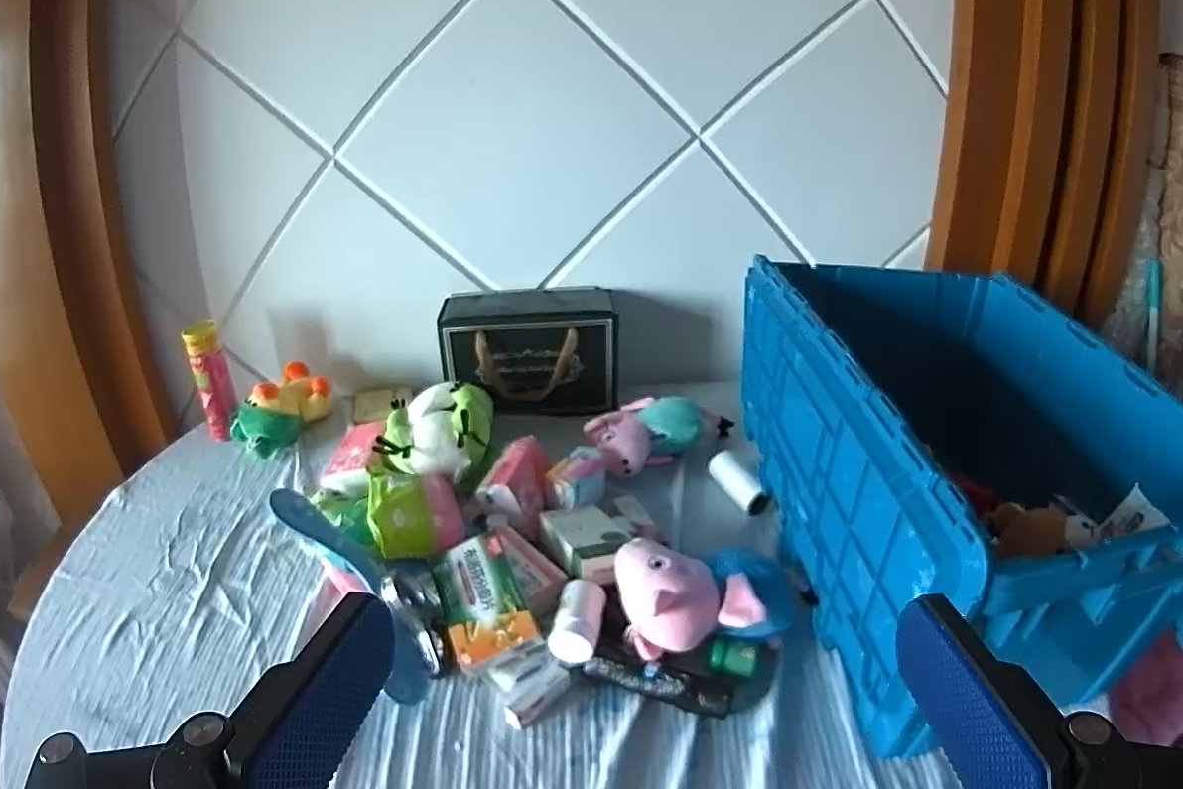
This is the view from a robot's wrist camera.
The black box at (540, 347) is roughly 27 centimetres across.
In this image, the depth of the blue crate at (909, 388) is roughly 87 centimetres.
